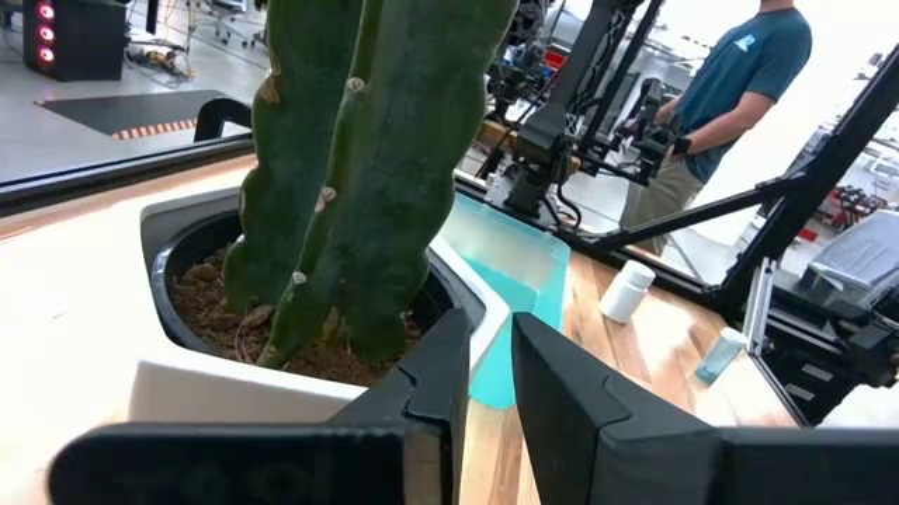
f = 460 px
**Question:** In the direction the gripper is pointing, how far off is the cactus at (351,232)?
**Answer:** The cactus at (351,232): 4 cm.

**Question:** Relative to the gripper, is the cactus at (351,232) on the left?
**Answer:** Yes.

